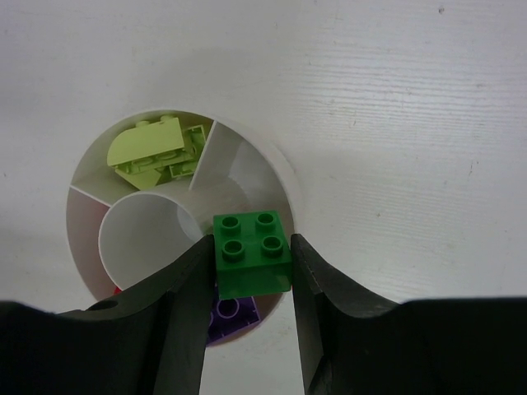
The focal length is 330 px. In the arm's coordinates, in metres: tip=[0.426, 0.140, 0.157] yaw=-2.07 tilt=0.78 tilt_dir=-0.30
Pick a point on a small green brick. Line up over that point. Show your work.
Small green brick: at (251, 247)
Going straight down, the gripper lands at: (253, 241)
Offset right in the image ≈ 0.001 m
Offset up in the image ≈ 0.000 m
Image right, in the arm's axes = (cos(yaw), sin(yaw)) = (cos(-2.07), sin(-2.07)) = (-0.479, -0.878)
Image up, in the arm's axes = (-sin(yaw), cos(yaw)) = (0.878, -0.479)
Move = offset right · image right + offset up · image up = 0.001 · (-0.479, -0.878) + 0.000 · (0.878, -0.479) = (0.000, -0.001) m
New position = tip + move = (0.426, 0.140) + (0.000, -0.001) = (0.426, 0.139) m
Distance to move = √(0.000² + (-0.001)²) = 0.001 m
Lined up before the move (within 0.02 m)? 0.001 < 0.02, so yes
